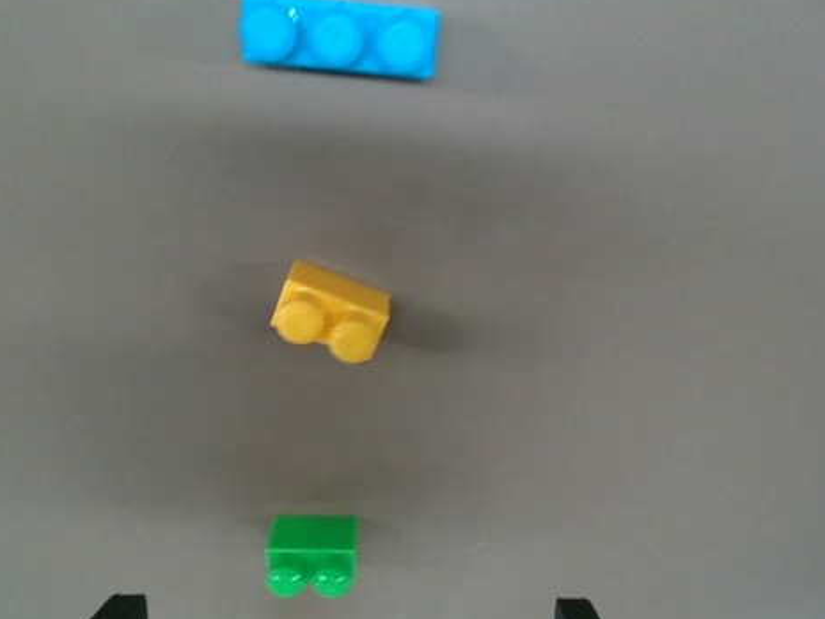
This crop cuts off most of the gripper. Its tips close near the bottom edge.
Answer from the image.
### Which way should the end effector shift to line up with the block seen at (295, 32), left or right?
left

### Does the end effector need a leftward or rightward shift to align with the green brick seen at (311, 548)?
left

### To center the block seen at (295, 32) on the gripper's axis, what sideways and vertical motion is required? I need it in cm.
left 3.8 / up 19.7

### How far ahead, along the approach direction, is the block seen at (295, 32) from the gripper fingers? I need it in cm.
17.3

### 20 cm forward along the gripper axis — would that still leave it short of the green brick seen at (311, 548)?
yes

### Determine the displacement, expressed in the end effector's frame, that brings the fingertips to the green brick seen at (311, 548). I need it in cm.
left 5.1 / down 10.4 / forward 31.0

